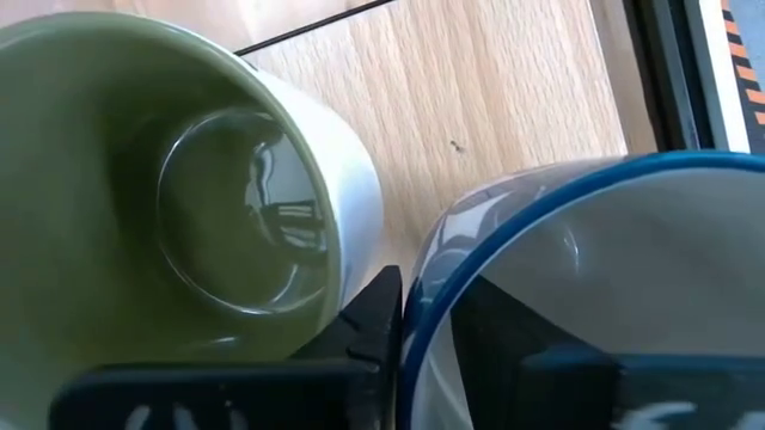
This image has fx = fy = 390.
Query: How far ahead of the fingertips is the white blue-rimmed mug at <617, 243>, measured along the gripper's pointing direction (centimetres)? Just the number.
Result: 1.2
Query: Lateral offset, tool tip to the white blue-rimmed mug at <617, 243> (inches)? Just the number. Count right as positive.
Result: 2.3
